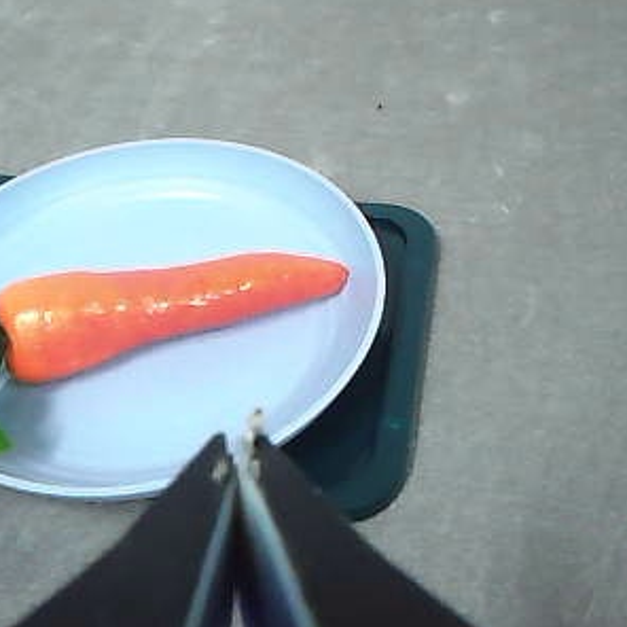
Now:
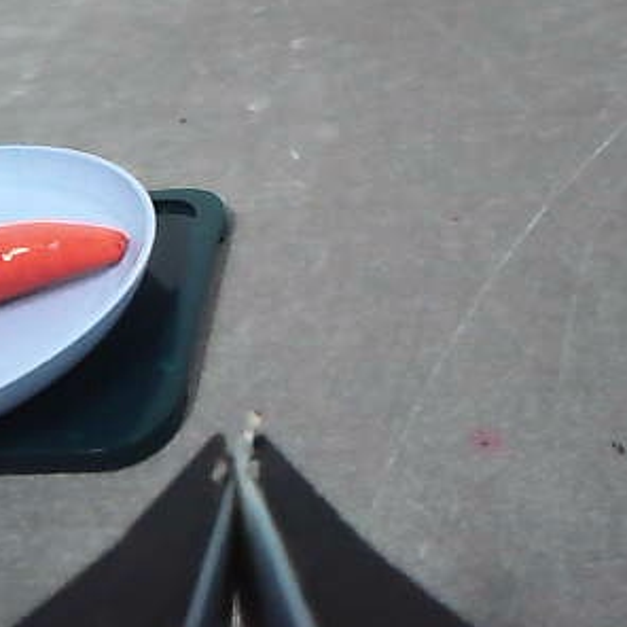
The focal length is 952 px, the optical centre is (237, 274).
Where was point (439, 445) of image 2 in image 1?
out of view
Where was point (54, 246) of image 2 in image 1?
[283, 280]
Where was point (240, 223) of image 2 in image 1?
[446, 250]
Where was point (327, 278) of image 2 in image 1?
[538, 333]
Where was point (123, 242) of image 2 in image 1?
[344, 276]
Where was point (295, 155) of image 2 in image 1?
[499, 171]
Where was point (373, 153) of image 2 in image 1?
[581, 181]
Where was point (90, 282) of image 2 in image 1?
[308, 312]
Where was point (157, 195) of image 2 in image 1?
[365, 208]
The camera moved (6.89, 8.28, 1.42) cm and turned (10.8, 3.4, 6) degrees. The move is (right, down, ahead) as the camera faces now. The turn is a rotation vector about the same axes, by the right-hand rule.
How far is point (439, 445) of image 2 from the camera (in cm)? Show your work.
Match in image 1: out of view, so can't triangulate
Depth ≈ 28.7 cm
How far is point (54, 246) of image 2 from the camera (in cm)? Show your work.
Match in image 1: (283, 280)
Lens distortion: small
With the camera's turn undone = (283, 280) rotated by (-10.8, -3.4, -6) degrees = (237, 459)
Disparity in y = 459 − 246 = 213 px
Pixels from centre = 459 − 274 = 185 px
Depth = (focal length × move down − pixels from centre × move ahead) ÷ disparity = (952 × 8.28 − 185 × 1.42) ÷ 213 = (7882.56 − 262.7) ÷ 213 = 7619.86 ÷ 213 = 35.8 cm
